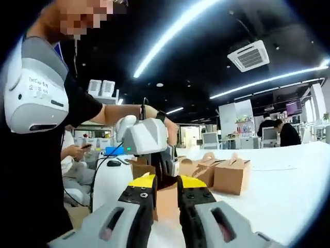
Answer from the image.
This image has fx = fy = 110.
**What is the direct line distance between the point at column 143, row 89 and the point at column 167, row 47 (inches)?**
78.4 in

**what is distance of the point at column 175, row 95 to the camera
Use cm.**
423.1 cm

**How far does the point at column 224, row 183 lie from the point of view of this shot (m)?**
0.255 m

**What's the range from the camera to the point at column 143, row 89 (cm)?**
367.6 cm

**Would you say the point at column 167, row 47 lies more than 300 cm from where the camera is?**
no

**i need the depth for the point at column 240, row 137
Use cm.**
268.7 cm

